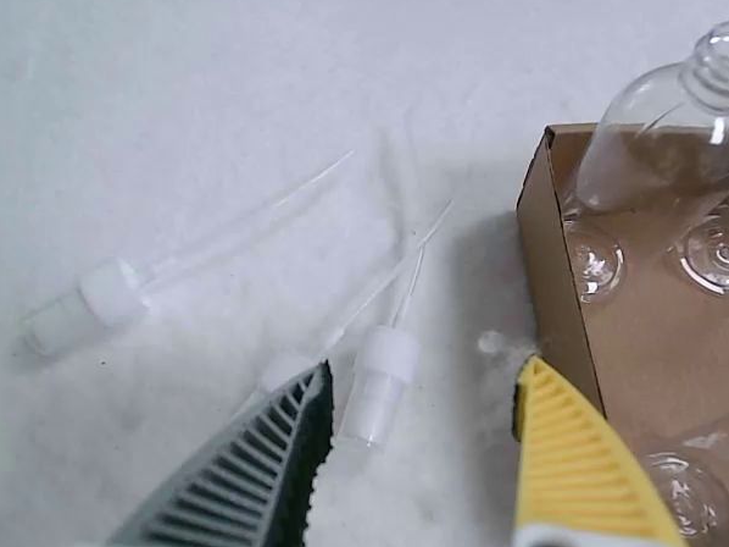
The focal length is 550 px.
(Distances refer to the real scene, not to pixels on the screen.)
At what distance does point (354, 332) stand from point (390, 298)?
0.067 ft

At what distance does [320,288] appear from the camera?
0.221m

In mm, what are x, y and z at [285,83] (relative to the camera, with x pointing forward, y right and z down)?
(273, -39, -93)

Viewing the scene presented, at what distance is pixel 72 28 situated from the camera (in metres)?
0.291

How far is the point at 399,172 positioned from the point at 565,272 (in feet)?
0.308

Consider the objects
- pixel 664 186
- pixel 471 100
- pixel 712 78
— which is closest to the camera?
pixel 712 78

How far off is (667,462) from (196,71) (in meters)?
0.265

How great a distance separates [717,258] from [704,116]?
10.1cm

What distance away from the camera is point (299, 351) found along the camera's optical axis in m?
0.210

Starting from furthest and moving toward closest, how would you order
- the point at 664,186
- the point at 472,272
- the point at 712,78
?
the point at 472,272 → the point at 664,186 → the point at 712,78

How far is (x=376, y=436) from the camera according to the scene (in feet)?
0.627

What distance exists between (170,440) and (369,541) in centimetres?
7.7

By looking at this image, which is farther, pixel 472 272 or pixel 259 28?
pixel 259 28

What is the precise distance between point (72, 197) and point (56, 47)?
0.098 m

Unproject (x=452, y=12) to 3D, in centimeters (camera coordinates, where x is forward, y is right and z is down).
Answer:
(29.6, 4.7, -13.8)

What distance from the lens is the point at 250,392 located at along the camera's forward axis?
20.2cm

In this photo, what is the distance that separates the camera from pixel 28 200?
0.790ft

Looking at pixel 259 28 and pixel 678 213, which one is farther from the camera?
pixel 259 28

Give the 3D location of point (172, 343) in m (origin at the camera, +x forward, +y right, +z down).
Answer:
(0.211, -0.073, 0.027)

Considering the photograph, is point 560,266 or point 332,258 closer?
point 560,266

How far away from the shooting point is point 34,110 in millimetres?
265

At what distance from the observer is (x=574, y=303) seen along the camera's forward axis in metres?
0.175

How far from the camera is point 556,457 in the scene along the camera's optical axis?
0.096 metres
